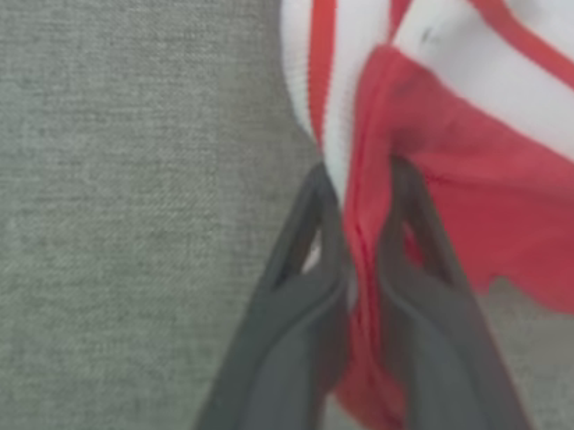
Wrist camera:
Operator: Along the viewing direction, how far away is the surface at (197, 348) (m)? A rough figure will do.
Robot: 0.15
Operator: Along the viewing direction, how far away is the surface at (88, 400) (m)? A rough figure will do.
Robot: 0.15
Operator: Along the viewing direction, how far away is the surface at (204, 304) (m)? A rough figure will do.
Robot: 0.16
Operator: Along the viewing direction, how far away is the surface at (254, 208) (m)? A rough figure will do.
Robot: 0.16
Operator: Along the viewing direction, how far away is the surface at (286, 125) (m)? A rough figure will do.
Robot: 0.16
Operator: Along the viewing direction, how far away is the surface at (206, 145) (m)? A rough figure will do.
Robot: 0.16
